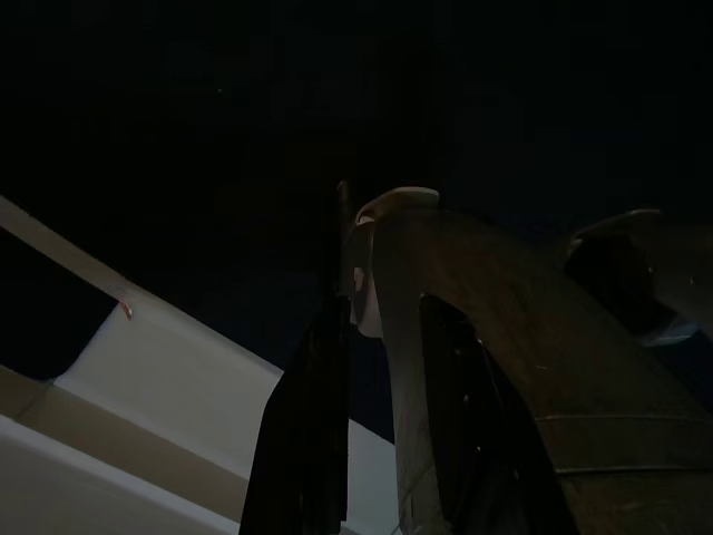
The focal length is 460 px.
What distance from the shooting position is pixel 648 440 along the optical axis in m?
0.114

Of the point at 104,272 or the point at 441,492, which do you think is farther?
the point at 104,272

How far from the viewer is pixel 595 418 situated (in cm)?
11.7

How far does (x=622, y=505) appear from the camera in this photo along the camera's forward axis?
0.327 feet

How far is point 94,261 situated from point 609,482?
610 mm

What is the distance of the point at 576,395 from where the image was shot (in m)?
0.123

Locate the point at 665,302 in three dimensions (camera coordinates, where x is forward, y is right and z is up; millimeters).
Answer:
(324, 222, -28)

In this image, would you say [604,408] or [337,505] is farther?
[604,408]

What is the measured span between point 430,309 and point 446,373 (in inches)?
0.85

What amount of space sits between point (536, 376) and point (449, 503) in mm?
58

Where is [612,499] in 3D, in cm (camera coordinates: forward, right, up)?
(10.1, 5.7, -5.3)

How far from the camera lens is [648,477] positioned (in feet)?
0.352

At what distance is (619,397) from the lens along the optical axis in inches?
4.92

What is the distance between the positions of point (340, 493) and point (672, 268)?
1.082ft

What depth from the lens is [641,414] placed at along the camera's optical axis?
0.121 meters

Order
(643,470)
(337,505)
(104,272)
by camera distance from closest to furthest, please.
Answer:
(337,505) → (643,470) → (104,272)

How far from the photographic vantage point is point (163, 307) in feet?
1.968

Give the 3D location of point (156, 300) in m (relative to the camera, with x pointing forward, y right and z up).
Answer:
(0.596, -0.267, -0.048)

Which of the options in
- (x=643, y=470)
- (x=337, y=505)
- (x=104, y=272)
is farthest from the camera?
(x=104, y=272)

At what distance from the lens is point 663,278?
1.047ft

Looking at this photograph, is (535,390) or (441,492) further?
(535,390)

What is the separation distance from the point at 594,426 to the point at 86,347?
616 millimetres
